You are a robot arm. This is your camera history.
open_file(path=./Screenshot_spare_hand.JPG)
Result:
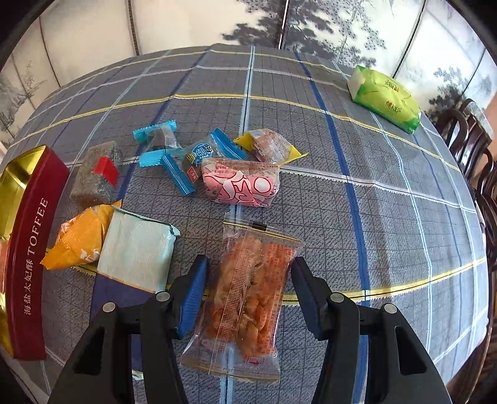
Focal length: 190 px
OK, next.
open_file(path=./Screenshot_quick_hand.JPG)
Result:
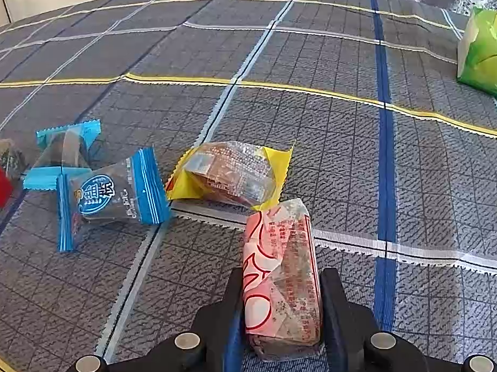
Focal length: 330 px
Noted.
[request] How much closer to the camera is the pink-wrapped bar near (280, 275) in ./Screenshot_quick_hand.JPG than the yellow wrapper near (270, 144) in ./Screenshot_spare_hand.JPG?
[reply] 47 millimeters
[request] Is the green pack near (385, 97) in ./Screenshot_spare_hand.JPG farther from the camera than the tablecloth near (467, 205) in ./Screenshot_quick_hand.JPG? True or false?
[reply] True
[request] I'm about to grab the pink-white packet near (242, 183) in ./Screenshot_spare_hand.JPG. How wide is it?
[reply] Approximately 31 millimeters
